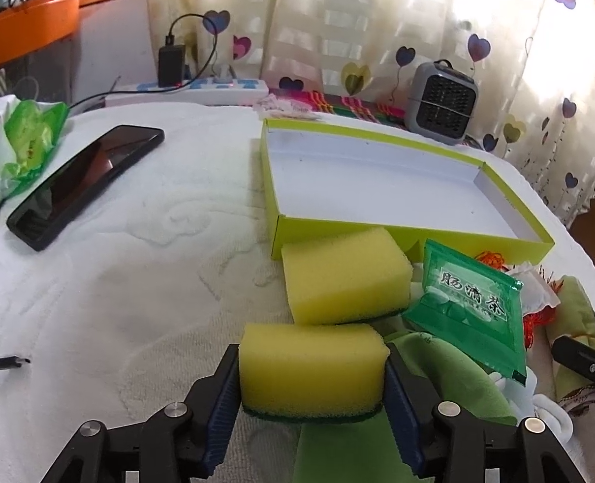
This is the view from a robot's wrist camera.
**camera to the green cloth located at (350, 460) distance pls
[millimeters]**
Somewhere near 105 millimeters.

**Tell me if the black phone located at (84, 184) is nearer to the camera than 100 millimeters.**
No.

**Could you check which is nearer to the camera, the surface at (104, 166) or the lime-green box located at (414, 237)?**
Closer: the lime-green box located at (414, 237)

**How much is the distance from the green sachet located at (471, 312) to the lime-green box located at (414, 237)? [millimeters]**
Straight line: 71 millimeters.

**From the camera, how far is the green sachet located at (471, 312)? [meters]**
That's 0.125 meters.

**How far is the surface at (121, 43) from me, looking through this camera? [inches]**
The depth is 15.3 inches.

